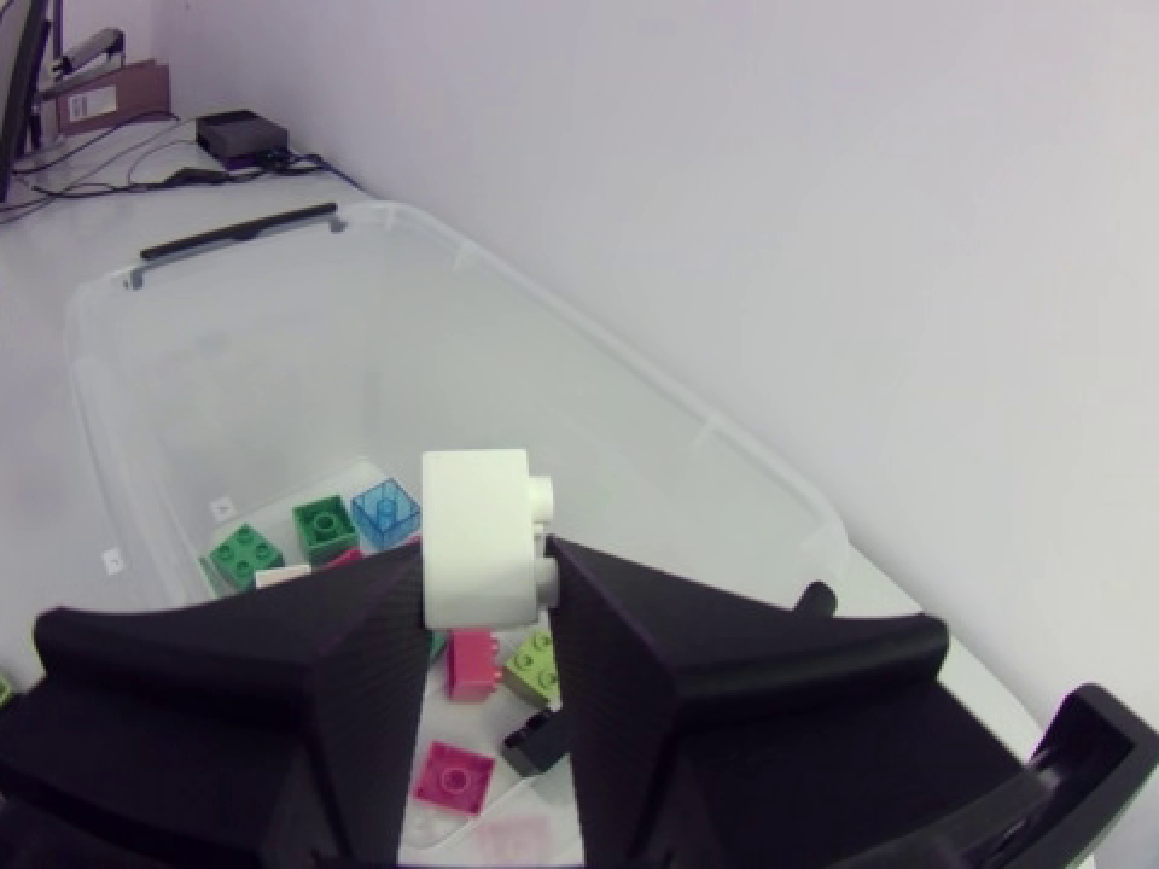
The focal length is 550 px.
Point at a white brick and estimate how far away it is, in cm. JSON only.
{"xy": [481, 537], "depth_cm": 9.9}
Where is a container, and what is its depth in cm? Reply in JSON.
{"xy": [233, 242], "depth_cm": 23.1}
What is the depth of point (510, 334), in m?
0.249
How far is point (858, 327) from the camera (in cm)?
35.8
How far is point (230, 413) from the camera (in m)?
0.280
